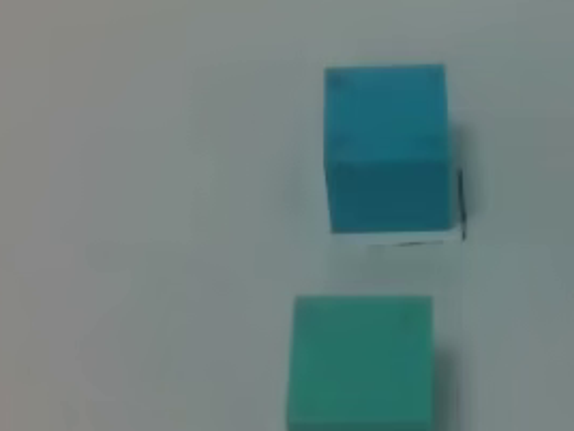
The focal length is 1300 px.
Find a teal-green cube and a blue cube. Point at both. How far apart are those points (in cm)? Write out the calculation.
Teal-green cube: pixel (363, 393), depth: about 36.1 cm
Blue cube: pixel (386, 129), depth: about 41.5 cm
Offset across the image: about 7.7 cm
Depth offset = 41.5 - 36.1 = 5.4 cm
Total distance = sqrt(offset across the image^2 + depth offset^2) = sqrt(7.7^2 + 5.4^2) = 9.4 cm
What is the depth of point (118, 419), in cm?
39.6
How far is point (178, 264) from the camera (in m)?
0.43
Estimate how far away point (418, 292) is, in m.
0.43
